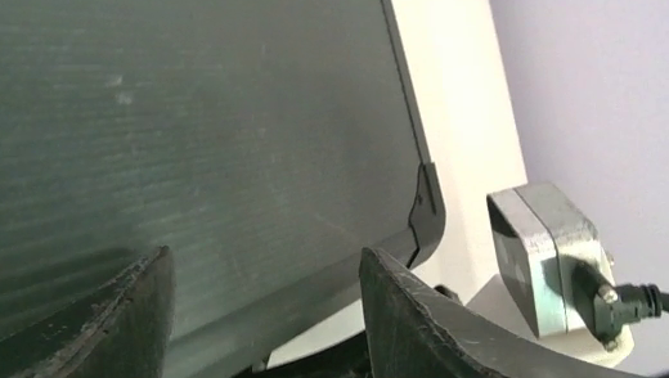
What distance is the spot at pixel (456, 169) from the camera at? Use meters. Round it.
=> It's 0.57 m away.
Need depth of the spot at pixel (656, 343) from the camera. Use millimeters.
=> Somewhere near 721 mm.
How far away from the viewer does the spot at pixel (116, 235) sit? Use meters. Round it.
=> 0.14 m, roughly.
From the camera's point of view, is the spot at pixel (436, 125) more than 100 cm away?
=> No.
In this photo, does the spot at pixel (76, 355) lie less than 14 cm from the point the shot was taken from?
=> Yes.
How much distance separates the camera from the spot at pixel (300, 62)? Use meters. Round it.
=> 0.23 m or so.
